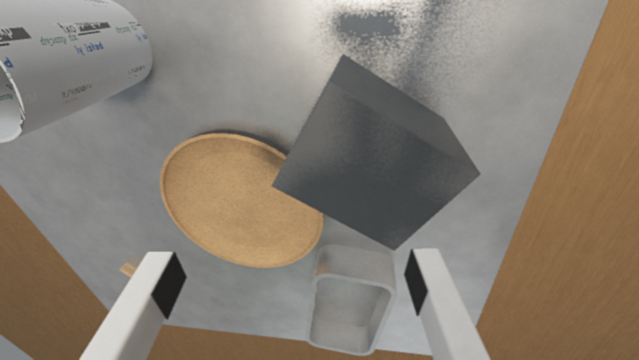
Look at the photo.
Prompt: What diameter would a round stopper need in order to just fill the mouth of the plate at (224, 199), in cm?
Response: 18 cm.

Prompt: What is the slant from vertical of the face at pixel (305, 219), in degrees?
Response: 76°.

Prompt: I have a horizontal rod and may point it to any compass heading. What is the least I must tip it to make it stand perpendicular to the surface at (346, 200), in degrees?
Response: 90°.

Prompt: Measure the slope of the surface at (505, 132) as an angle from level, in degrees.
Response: 0°.

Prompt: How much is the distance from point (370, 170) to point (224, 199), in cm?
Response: 21 cm.

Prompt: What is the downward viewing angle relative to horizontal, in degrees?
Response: 56°.

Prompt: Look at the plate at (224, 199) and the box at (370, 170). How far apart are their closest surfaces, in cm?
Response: 2 cm.

